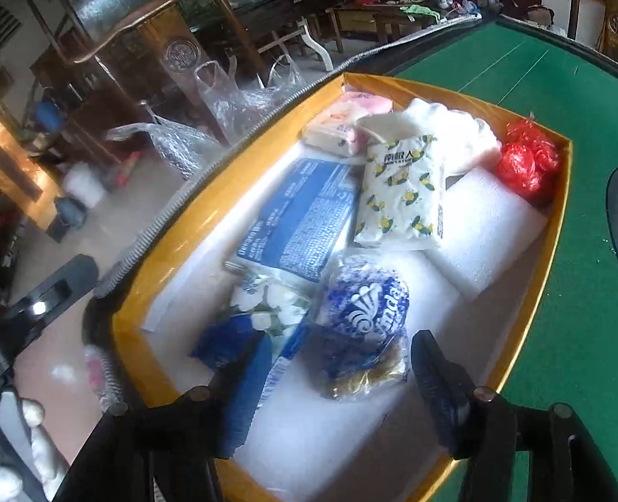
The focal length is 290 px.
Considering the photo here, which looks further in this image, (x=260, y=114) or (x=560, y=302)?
(x=260, y=114)

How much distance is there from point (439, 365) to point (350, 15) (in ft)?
9.261

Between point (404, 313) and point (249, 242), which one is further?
point (249, 242)

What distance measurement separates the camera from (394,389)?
0.145m

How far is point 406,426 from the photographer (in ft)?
0.434

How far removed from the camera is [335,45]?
6.824 feet

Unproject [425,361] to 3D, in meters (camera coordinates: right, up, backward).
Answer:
(0.041, -0.039, -0.092)

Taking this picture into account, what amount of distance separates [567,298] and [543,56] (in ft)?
1.455

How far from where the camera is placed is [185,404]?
72 millimetres

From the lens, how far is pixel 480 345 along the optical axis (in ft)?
0.447

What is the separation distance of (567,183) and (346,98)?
0.703 ft

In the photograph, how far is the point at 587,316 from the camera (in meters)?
0.124

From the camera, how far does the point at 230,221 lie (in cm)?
24.7

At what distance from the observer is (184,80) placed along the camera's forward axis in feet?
1.939

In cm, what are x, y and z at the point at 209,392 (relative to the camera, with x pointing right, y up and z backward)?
(-3.1, -4.2, -7.8)

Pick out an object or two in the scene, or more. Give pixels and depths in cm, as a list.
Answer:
- box (540, 284): 11.9 cm
- blue snack bag (360, 317): 14.5 cm

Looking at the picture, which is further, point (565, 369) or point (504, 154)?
point (504, 154)

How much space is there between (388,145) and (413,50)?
11.31 inches
